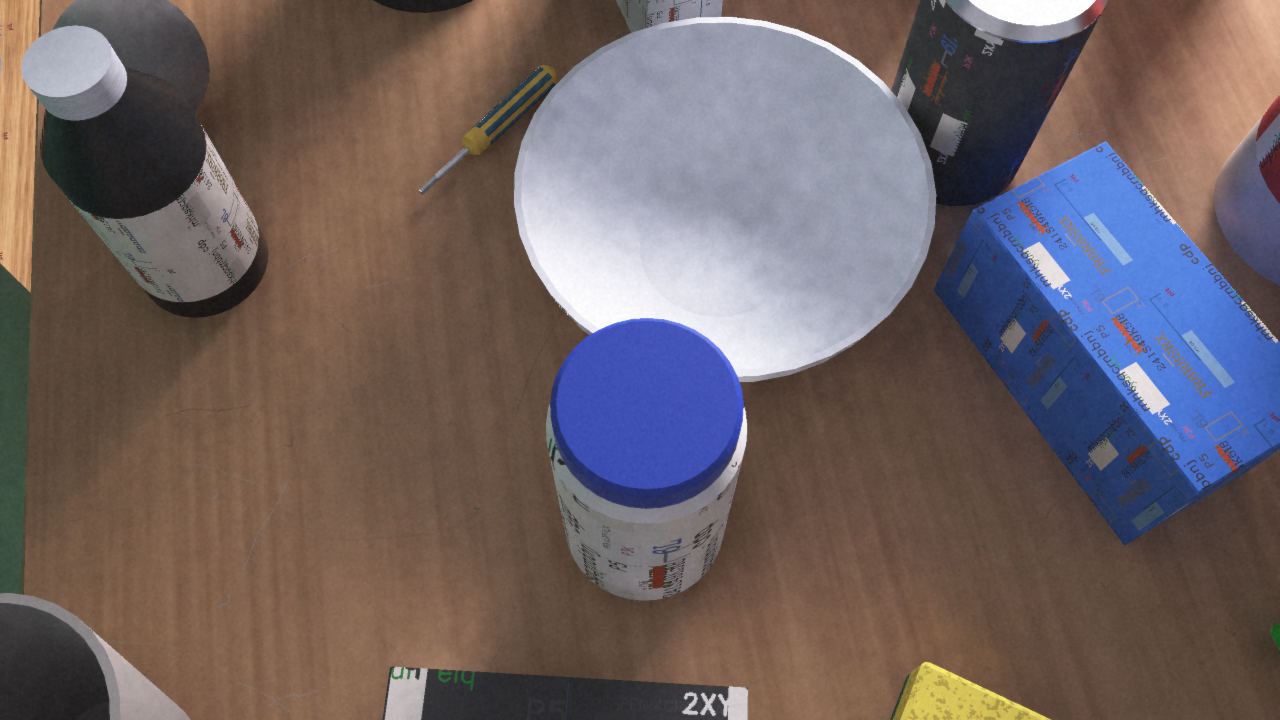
Q: Depth estimate for the box @ 1116,339, please. (in m) Tell me briefly.
A: 0.432 m from the camera.
Q: Could you work out the distance between the jar @ 645,454 and the screwdriver @ 501,117, in m? Tell me briefly.
A: ~0.249 m
Q: Tell which is farther away: the spot at 1020,181 or the jar @ 645,454. Answer in a sentence.
A: That's the spot at 1020,181.
Q: Am I right that the bowl @ 727,191 is closer to the camera than the spot at 1258,409, or not? Answer yes or no.
A: no
Q: How much is the distance from the box @ 1116,339 to the bowl @ 727,191, in m? Answer in a sentence.
A: That's roughly 0.183 m.
Q: Which is closer: the screwdriver @ 501,117, the spot at 1069,54? Tell me briefly.
A: the spot at 1069,54
